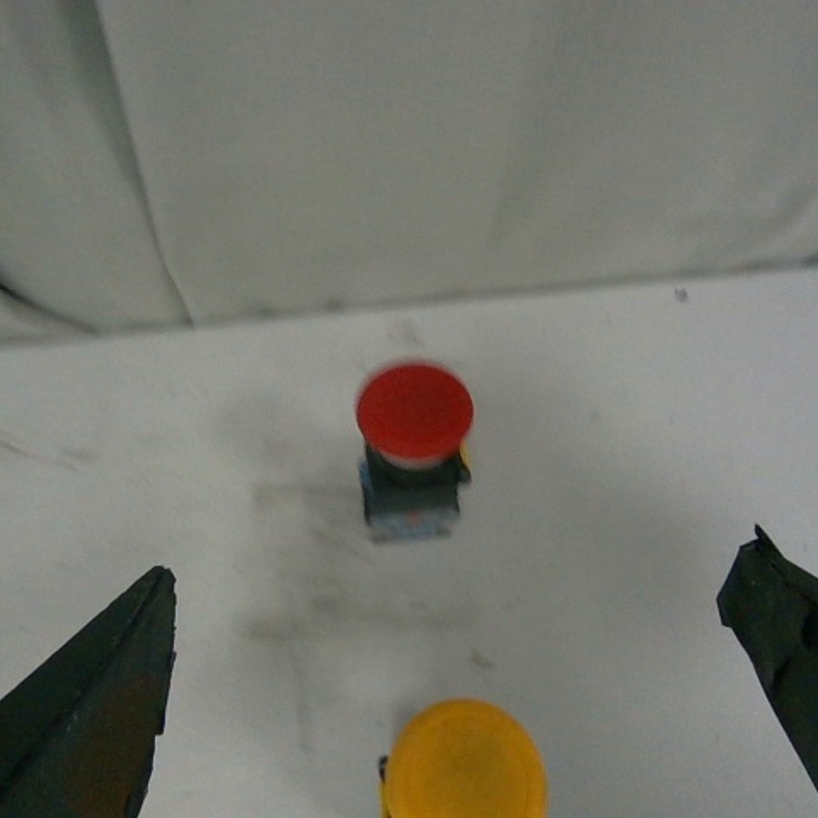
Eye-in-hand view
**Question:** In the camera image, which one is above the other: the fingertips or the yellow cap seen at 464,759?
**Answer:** the fingertips

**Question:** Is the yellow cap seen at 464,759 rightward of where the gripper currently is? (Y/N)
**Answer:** Y

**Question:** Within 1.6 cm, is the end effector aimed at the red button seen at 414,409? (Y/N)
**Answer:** N

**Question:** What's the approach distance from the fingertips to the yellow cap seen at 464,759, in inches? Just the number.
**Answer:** 0.9

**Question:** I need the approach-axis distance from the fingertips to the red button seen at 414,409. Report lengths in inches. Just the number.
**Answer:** 4.6

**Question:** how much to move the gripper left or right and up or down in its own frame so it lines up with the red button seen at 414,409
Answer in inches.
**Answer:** 0.2 right and 1.5 down

